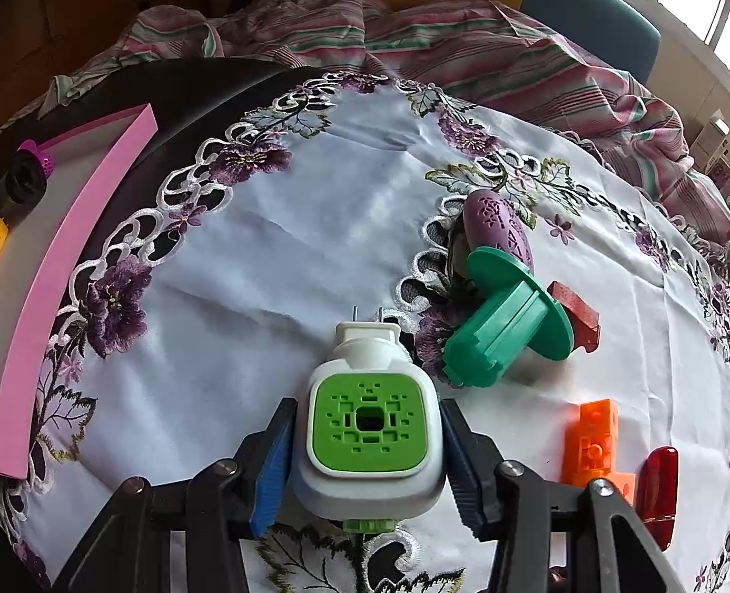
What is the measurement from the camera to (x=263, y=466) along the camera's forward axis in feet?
0.249

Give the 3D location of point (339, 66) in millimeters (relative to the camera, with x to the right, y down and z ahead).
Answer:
(-43, -388, 442)

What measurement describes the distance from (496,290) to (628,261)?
0.634 feet

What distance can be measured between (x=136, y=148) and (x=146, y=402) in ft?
0.696

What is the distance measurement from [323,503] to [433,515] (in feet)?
0.204

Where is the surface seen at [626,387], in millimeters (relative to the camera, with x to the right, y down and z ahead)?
(180, 59, 162)

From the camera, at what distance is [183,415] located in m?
0.121

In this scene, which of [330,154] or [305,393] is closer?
[305,393]

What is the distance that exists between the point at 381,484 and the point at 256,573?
76 millimetres

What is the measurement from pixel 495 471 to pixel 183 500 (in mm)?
85

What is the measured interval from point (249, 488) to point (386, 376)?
0.192ft

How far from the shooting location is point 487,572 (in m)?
0.100

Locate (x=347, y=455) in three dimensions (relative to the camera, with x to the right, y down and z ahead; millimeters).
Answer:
(-5, 47, 87)

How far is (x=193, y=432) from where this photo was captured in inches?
4.64

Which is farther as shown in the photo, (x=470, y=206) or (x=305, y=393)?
(x=470, y=206)

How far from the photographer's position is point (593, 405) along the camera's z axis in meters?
0.137

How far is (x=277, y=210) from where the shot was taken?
190 millimetres

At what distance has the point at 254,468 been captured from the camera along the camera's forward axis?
0.074 meters

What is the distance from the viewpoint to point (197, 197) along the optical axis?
188 mm

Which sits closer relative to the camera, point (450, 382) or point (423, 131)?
point (450, 382)

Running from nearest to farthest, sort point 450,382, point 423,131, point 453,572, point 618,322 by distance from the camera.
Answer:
point 453,572
point 450,382
point 618,322
point 423,131

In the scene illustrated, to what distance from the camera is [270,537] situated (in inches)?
3.96

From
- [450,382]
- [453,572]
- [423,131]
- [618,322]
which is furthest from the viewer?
[423,131]
